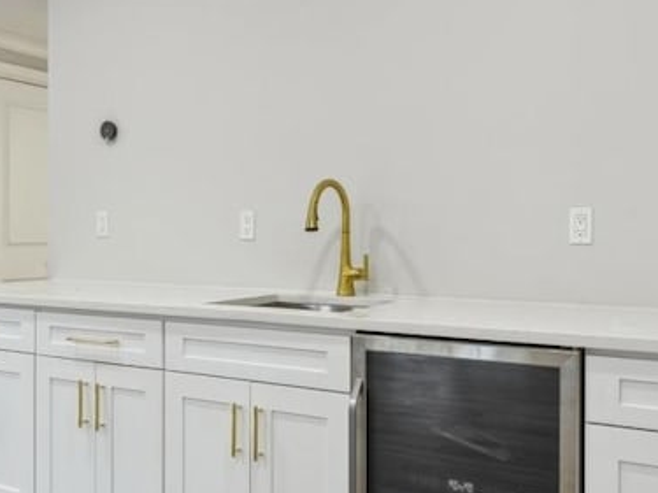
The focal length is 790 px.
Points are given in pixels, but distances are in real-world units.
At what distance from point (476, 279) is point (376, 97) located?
0.71 metres

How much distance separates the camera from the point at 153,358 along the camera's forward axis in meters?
2.50

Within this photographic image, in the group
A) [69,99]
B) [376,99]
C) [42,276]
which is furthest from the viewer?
[42,276]

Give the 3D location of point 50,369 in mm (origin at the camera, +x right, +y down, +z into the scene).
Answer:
(-950, 419, 2746)

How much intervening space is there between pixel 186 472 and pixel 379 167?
3.84 ft

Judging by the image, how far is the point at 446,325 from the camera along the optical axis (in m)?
1.96

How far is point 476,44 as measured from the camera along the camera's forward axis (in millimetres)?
2539

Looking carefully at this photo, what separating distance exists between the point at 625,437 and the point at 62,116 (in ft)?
9.11

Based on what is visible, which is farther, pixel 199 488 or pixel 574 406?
pixel 199 488

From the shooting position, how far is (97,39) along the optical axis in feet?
11.3

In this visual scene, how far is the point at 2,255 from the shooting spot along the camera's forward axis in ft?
15.4

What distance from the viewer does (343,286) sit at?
8.80 feet

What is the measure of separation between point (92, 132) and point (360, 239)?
55.7 inches

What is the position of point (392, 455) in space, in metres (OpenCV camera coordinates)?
(0.17, 0.55, 2.08)

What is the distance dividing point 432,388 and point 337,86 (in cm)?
124

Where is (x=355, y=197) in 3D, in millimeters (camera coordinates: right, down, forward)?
(93, -172, 2773)

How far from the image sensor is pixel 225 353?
7.74 feet

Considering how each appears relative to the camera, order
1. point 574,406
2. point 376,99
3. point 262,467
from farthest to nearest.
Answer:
point 376,99, point 262,467, point 574,406

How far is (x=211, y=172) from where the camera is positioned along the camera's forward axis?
3.11 m

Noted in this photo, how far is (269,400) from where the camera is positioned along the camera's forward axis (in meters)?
2.27

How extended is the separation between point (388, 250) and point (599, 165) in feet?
2.46

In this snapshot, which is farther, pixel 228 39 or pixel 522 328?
pixel 228 39

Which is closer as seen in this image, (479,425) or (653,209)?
(479,425)
